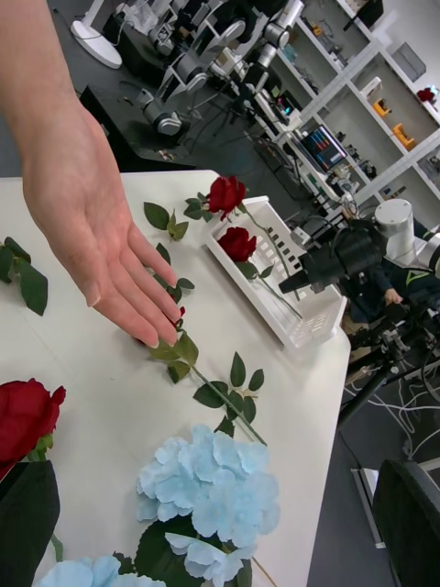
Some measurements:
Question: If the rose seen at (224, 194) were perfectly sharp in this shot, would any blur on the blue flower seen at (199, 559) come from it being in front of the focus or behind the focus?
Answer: in front of the focus

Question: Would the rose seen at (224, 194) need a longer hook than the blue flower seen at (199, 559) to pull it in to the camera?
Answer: yes

